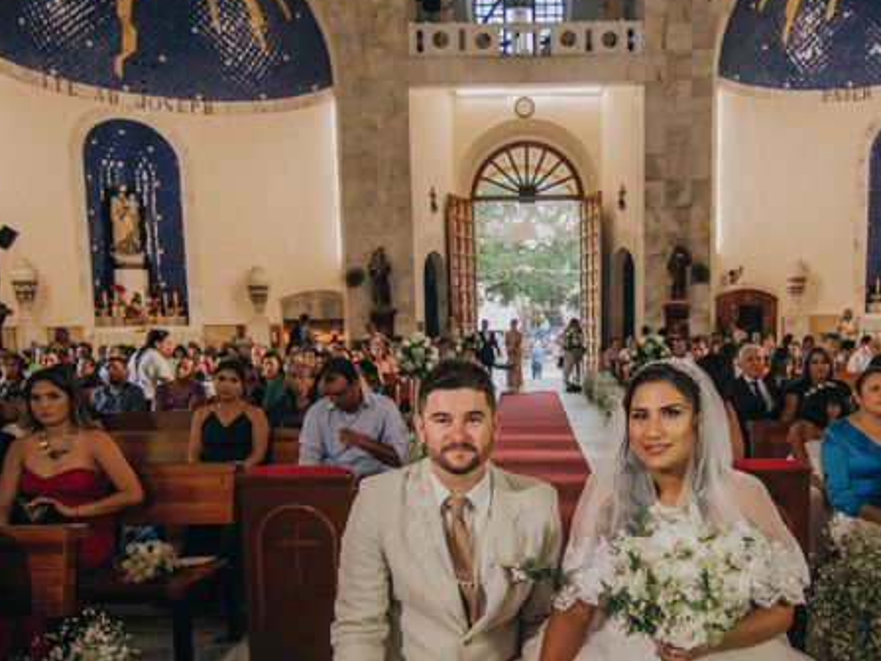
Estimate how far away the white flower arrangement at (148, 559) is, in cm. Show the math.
Edges: (119, 561), (179, 561)
Physical span ≈ 29.7 cm
Span in the image = 179 − 119 = 60 px
Focal length ≈ 790 px
Depth = focal length × physical span ÷ span in the image = 790 × 29.7 ÷ 60 = 391.1 cm
